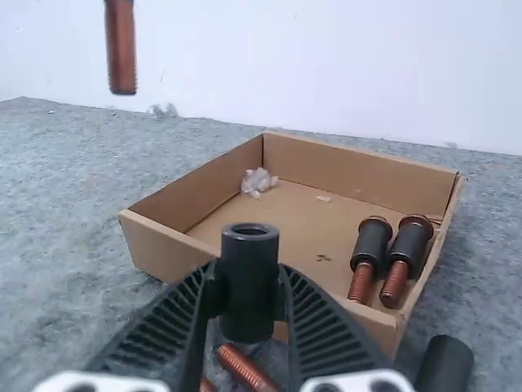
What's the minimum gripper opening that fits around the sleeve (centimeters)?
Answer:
1.7 cm
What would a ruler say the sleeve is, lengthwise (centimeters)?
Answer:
4.0 cm
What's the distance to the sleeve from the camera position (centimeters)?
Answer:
11.7 cm
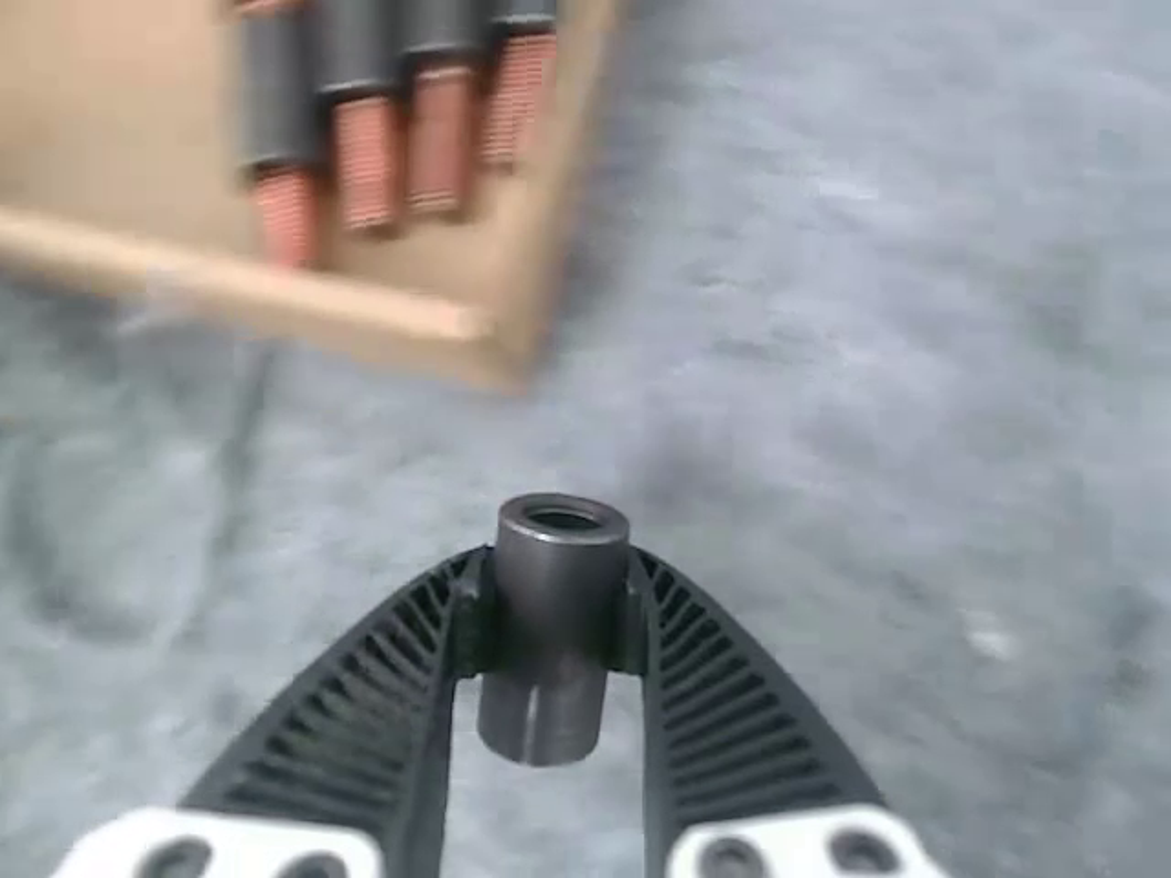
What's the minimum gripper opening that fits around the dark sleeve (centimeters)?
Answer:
1.8 cm
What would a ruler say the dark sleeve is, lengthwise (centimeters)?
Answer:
4.0 cm
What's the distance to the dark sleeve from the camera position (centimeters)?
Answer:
11.4 cm
